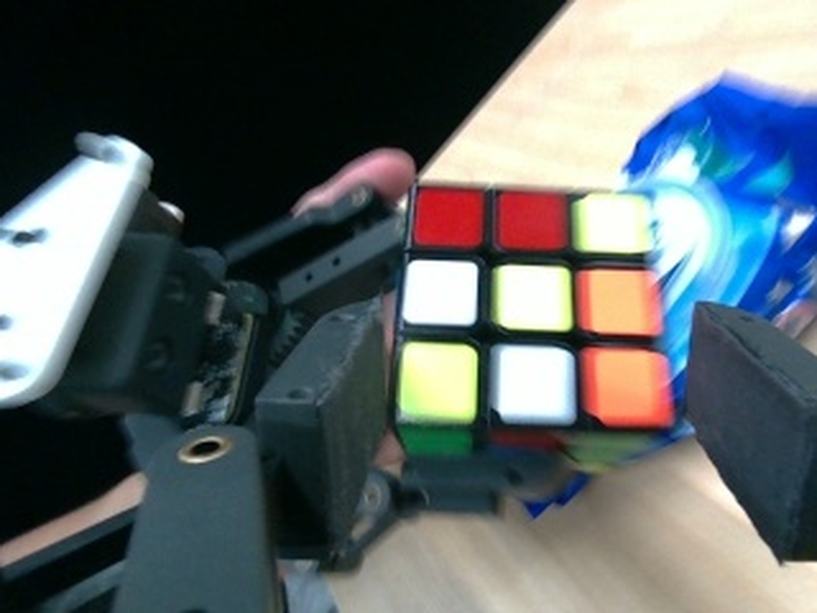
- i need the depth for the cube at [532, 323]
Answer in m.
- ~0.120 m
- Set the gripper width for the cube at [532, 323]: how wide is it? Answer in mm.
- ~57 mm
